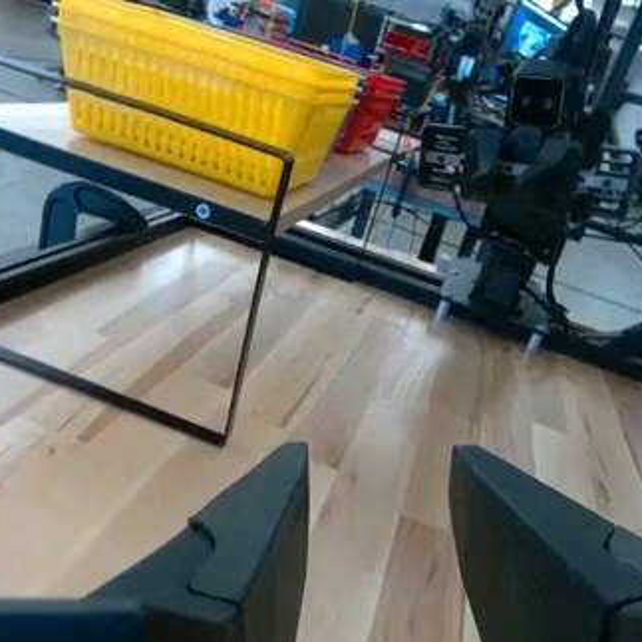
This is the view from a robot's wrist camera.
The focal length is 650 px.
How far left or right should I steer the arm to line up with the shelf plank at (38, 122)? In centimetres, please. 17.8 centimetres to the left, more or less.
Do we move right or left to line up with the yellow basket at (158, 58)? Left, no doubt.
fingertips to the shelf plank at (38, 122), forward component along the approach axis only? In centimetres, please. About 28.9 centimetres.
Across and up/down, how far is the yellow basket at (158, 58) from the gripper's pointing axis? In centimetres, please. Move the gripper 10.1 centimetres to the left and 9.1 centimetres up.
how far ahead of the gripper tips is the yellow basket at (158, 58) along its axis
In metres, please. Still 0.267 metres.
